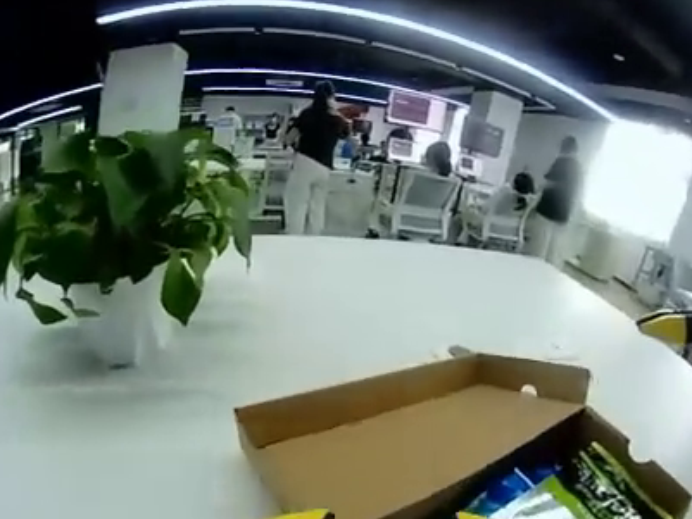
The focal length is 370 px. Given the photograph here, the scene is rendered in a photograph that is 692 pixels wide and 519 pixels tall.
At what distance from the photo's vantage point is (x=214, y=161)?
444 millimetres

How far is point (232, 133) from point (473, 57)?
3.44 m

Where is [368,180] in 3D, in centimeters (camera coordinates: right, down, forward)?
(17.3, -67.2, 300.7)

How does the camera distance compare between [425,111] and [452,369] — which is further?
[425,111]

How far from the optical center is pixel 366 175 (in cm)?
299.1

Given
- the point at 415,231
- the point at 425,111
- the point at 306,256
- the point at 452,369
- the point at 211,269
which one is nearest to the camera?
the point at 452,369

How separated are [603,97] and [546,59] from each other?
104.6 cm

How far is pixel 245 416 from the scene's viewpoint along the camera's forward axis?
0.922 feet

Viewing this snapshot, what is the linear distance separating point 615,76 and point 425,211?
135.23 inches

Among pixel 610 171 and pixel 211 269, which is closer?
pixel 211 269

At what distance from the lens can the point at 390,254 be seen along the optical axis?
36.34 inches

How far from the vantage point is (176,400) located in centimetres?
35.4

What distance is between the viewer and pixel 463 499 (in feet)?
0.67

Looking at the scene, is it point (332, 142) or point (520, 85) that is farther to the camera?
point (520, 85)

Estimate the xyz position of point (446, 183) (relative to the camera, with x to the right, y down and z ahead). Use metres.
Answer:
(0.727, -0.593, 2.631)

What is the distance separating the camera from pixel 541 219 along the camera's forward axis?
3.05 m

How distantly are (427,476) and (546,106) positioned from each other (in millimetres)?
6165

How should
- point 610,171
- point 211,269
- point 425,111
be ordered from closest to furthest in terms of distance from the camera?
point 211,269
point 425,111
point 610,171

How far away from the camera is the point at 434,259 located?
940 millimetres

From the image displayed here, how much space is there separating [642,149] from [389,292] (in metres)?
5.05

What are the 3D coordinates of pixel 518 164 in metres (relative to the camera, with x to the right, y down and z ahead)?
(2.701, -1.678, 5.328)

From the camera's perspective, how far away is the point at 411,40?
4061mm

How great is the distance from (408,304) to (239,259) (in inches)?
15.02
